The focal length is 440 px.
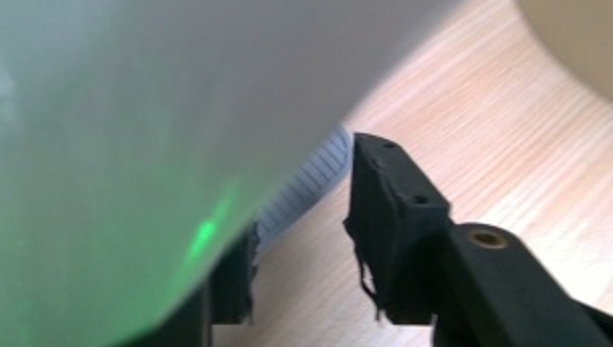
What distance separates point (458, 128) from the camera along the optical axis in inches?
6.65

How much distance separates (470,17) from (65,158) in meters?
0.180

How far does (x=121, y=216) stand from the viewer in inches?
4.30

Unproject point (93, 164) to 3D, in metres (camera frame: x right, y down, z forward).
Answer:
(-0.060, -0.003, 0.119)

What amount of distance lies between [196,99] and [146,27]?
0.036 m

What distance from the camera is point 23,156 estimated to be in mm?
118

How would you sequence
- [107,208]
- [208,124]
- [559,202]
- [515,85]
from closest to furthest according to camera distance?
[107,208], [208,124], [559,202], [515,85]

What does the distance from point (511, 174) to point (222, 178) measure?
103 millimetres

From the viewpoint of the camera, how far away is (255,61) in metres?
0.158

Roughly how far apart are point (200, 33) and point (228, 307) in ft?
0.360

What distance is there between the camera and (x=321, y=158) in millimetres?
138

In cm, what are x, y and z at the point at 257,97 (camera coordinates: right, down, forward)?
(-1.8, -2.7, 15.3)

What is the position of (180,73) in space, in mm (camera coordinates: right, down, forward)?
(-44, -35, 147)

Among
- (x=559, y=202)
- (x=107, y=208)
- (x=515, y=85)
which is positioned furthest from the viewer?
(x=515, y=85)

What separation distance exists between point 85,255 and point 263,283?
0.049 m

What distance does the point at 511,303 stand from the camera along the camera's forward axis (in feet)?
0.195

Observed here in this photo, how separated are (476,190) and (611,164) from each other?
0.198 ft

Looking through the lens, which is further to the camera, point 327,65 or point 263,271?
point 327,65

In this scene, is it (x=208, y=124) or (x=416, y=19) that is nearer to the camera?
(x=208, y=124)

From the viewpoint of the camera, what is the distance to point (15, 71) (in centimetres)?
13.3

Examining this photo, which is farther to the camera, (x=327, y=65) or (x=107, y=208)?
(x=327, y=65)

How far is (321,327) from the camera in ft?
0.404

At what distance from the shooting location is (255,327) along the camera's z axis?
11.9 centimetres
